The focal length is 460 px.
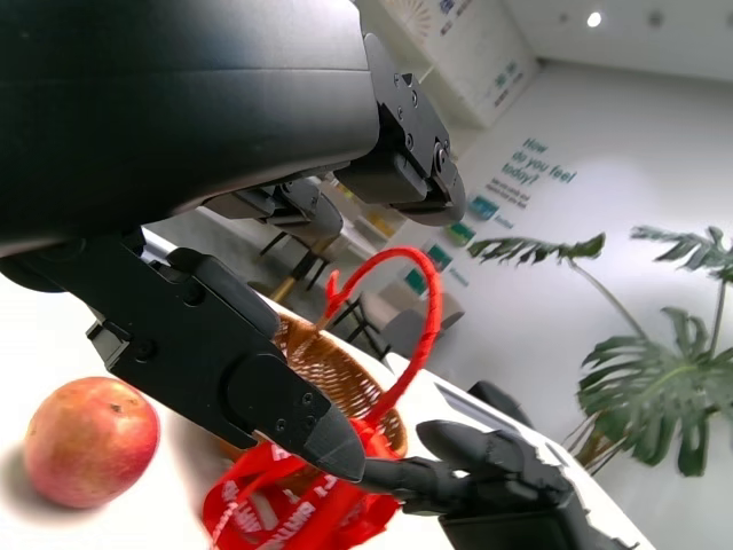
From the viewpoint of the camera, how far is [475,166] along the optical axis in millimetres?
4069

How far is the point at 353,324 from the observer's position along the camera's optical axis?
350.5 cm

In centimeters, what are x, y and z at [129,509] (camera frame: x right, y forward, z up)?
(-14.8, 27.4, -14.3)

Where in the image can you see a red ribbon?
[288,504]

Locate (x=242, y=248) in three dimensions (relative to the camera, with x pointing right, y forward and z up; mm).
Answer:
(-987, 3434, 203)

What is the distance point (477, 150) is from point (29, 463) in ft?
13.968

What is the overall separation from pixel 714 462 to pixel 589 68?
9.854ft

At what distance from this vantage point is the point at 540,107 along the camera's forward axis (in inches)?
150.86

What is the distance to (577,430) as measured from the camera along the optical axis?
2538 mm

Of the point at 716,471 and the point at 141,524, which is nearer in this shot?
the point at 141,524

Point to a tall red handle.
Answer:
(432, 324)

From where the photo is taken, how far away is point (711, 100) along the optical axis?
283.4 cm

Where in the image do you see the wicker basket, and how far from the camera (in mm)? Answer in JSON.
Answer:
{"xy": [332, 368], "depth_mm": 475}

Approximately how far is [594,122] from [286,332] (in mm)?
3625

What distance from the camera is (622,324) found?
2658mm

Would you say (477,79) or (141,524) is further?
(477,79)

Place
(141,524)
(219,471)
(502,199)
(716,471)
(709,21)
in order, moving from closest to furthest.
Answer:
(141,524), (219,471), (716,471), (709,21), (502,199)

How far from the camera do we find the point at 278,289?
3037mm

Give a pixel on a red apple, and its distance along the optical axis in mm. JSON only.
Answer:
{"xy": [93, 440], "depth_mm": 235}

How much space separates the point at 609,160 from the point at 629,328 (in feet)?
4.095

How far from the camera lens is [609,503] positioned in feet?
3.804
